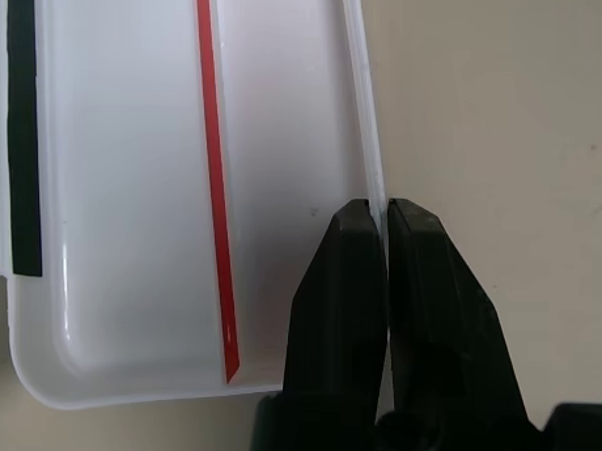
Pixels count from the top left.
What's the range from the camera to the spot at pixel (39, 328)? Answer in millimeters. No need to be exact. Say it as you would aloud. One hundred twenty-two millimetres.
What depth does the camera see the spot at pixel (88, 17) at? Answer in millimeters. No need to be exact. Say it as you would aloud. One hundred thirty-five millimetres.
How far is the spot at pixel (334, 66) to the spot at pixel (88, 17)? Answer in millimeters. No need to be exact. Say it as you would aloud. Sixty-five millimetres.
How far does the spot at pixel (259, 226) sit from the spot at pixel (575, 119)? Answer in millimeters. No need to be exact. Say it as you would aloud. Seventy-nine millimetres.
